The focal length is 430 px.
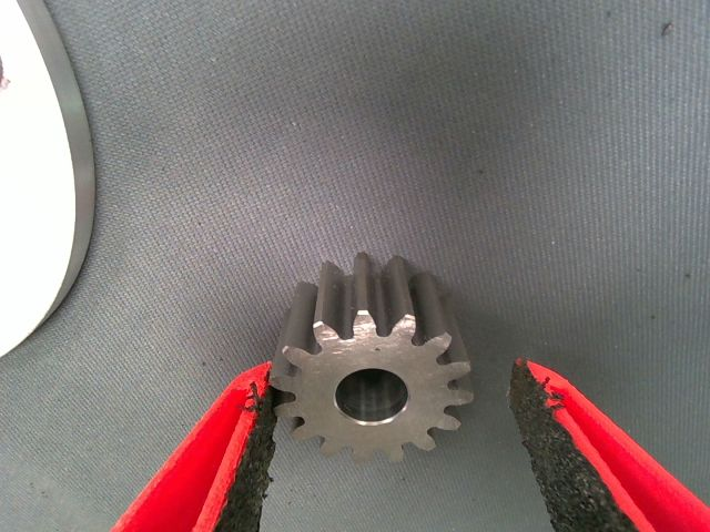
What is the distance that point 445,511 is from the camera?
0.15 metres

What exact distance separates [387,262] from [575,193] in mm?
44

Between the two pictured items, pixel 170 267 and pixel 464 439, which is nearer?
pixel 170 267

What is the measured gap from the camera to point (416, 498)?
0.473 ft

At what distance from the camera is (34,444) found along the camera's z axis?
13.0 cm

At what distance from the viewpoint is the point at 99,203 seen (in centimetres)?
9.3

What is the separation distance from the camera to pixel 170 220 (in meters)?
0.10

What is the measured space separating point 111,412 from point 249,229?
7.5cm

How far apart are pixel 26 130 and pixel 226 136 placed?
0.04 meters

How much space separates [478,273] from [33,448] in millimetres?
143

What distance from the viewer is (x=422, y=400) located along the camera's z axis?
0.09 meters

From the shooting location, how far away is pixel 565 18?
0.08m

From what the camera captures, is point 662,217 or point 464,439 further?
point 464,439

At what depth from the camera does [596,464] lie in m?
0.07

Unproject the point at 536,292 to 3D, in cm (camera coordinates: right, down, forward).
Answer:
(4.4, 0.4, 10.5)

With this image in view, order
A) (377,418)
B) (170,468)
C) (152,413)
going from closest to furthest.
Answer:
1. (170,468)
2. (377,418)
3. (152,413)

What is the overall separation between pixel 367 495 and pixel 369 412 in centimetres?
7.0

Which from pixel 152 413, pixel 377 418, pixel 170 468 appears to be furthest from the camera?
pixel 152 413

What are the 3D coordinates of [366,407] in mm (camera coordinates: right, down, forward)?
(2, 29, 92)

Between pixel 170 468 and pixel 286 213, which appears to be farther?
pixel 286 213

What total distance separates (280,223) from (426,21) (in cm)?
4.9

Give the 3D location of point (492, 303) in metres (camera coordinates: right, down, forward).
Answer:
(0.033, 0.007, 0.106)

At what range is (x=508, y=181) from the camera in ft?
0.30
